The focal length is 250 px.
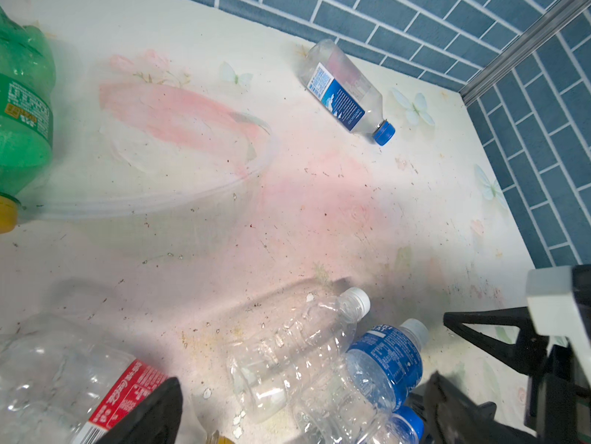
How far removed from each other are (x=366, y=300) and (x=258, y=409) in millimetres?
145

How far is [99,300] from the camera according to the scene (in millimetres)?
201

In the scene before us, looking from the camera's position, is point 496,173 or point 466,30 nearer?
point 466,30

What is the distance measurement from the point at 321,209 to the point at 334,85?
173 millimetres

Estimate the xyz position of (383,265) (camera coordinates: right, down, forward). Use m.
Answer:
(0.122, 0.057, 0.335)

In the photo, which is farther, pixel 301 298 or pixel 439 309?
pixel 439 309

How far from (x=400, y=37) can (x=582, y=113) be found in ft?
1.29

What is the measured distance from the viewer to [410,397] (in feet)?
0.89

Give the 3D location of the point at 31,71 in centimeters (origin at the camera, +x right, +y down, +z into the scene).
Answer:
(-20.2, -10.8, 20.7)

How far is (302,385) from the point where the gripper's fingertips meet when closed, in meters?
0.17

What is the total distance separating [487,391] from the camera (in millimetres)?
327

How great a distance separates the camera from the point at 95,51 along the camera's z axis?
0.28 m

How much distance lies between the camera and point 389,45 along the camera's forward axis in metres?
0.53

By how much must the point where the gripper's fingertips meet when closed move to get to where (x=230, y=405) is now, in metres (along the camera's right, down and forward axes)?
(-0.058, 0.091, 0.117)

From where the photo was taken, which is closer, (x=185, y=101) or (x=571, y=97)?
(x=185, y=101)

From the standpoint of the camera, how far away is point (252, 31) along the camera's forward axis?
39.9 cm

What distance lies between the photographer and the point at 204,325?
223mm

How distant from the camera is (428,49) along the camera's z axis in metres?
0.55

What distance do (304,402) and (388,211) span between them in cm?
26.7

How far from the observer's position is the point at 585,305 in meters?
0.11

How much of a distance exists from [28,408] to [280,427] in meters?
0.18

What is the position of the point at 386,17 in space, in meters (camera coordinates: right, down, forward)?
(0.166, -0.343, 0.475)

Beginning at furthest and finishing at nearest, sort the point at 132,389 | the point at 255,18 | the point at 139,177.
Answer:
the point at 255,18
the point at 139,177
the point at 132,389

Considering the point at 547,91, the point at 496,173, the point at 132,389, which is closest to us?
the point at 132,389

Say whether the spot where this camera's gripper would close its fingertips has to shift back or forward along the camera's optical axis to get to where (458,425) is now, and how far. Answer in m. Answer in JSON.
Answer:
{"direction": "back", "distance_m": 0.022}

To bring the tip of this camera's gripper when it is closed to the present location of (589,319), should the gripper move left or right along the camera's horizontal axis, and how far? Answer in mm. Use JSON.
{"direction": "right", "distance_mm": 136}

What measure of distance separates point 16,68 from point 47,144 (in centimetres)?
5.1
